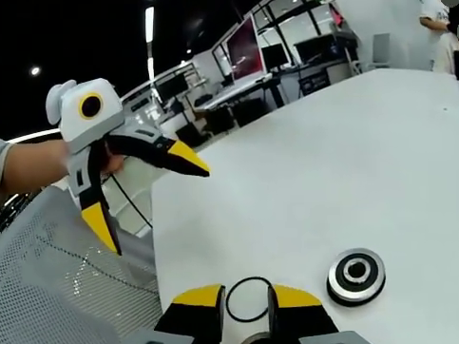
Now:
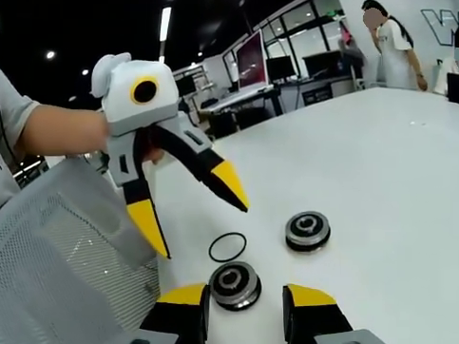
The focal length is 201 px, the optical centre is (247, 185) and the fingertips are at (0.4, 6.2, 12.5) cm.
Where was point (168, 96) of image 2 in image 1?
[112, 106]
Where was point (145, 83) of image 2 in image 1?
[89, 99]
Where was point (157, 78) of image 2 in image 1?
[99, 92]
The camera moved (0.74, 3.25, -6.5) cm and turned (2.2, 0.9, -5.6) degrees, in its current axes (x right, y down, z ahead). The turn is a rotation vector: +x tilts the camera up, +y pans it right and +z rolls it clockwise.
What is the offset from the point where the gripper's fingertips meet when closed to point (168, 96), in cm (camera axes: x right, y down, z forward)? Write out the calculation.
Same point in image 1: (112, 106)
Lens distortion: too large to triangulate
Depth ≈ 16.9 cm
Right of the camera ≈ -7.5 cm
Down from the camera ≈ -8.5 cm
From the fingertips = (right, down, depth) - fingertips = (-7.5, -8.5, 16.9) - (0.4, 6.2, 12.5) = (-7.9, -14.7, 4.4) cm
Would the fingertips close on that exact spot? no
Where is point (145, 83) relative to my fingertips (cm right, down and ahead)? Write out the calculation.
Same point in image 1: (89, 99)
Lens distortion: too large to triangulate
Depth ≈ 14.8 cm
Right of the camera ≈ -9.1 cm
Down from the camera ≈ -9.2 cm
From the fingertips = (right, down, depth) - fingertips = (-9.1, -9.2, 14.8) - (0.4, 6.2, 12.5) = (-9.5, -15.4, 2.3) cm
Would the fingertips close on that exact spot? no
